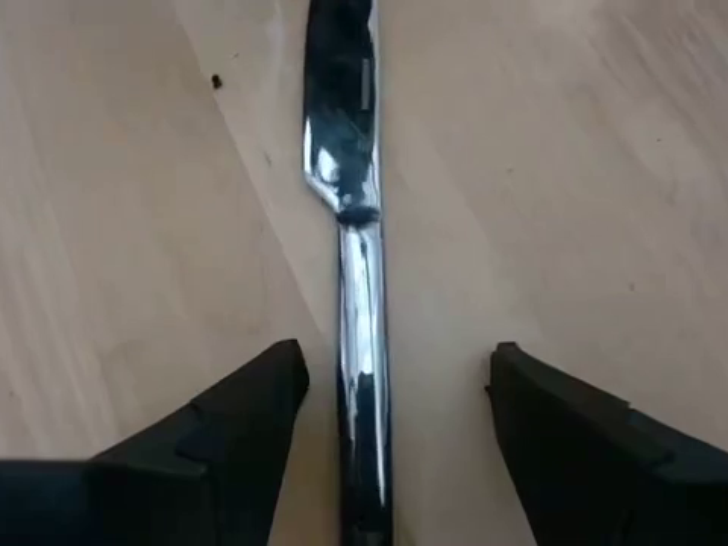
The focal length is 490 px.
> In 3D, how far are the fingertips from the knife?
2.3 inches.
